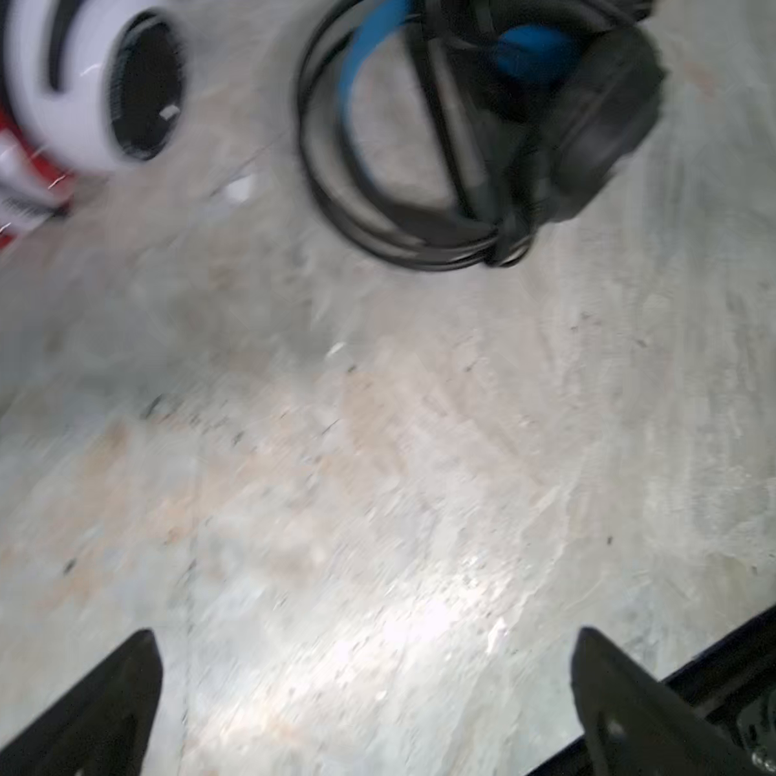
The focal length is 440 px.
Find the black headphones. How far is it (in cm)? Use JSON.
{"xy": [591, 95], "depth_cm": 23.8}
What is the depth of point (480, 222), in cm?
26.5
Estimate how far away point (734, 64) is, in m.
0.389
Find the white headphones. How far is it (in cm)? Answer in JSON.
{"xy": [83, 63], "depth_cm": 18.7}
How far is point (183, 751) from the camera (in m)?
0.241
